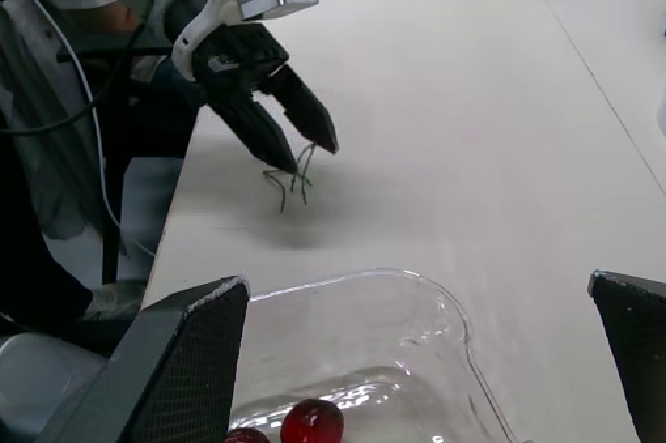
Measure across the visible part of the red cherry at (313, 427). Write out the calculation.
Actual span ≈ 2.9 cm
Endpoints: (287, 416), (340, 438)
Span in pixels = sqrt((340 - 287)^2 + (438 - 416)^2) = 57 px
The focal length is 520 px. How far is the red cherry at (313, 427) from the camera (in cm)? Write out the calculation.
Distance from the camera = focal length * actual span / span in pixels = 520 * 2.9 / 57 = 26.5 cm
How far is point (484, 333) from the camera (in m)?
0.316
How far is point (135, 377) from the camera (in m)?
0.062
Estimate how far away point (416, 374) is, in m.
0.297
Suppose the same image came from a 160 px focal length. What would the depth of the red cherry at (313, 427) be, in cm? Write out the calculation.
Distance from the camera = focal length * actual span / span in pixels = 160 * 2.9 / 57 = 8.1 cm
